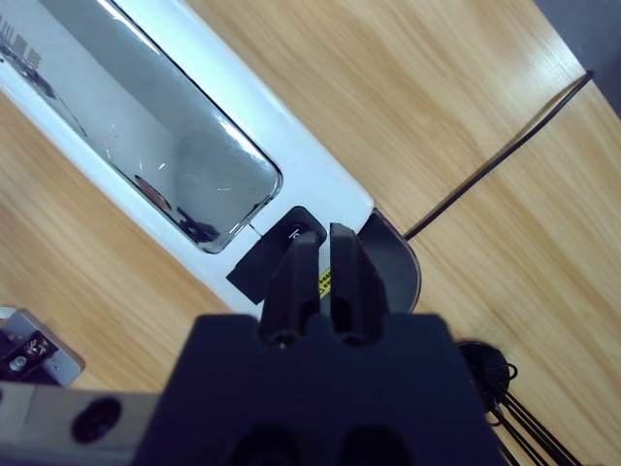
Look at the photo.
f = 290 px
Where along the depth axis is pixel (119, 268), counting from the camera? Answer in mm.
Roughly 347 mm
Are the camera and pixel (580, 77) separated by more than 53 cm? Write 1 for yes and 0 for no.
0
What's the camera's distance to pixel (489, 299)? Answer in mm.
Roughly 365 mm
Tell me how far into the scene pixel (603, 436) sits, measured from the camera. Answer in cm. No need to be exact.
Roughly 40 cm
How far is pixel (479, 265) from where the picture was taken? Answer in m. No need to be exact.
Roughly 0.36 m
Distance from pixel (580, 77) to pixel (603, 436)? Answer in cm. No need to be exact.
Roughly 50 cm
